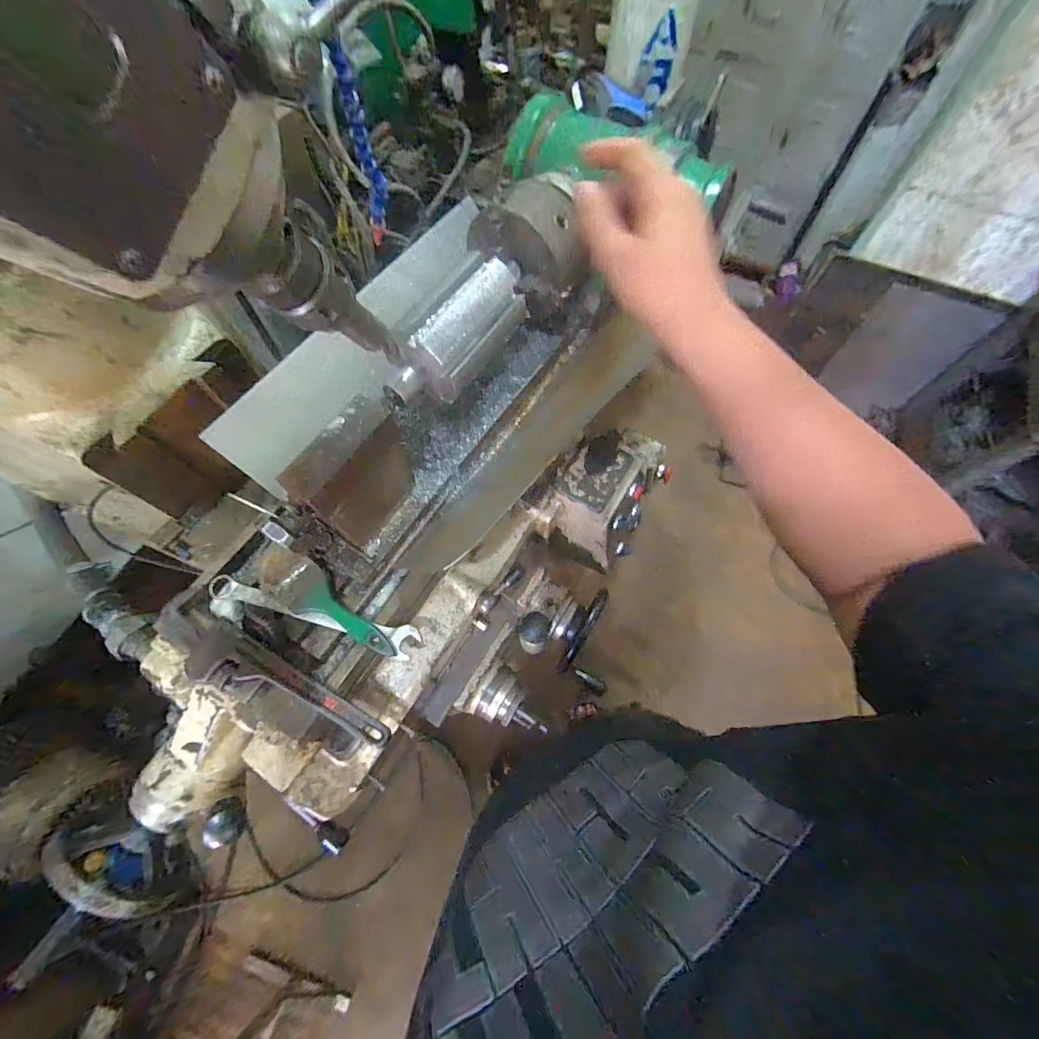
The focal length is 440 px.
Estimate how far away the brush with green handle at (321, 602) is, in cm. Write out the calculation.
Endpoints: (270, 546), (397, 657)
Physical span ~ 21.2 cm
Span in the image = sqrt((397 - 270)**2 + (657 - 546)**2) = 169 px
Distance from the camera = focal length * physical span / span in the image = 440 * 21.2 / 169 = 55.2 cm
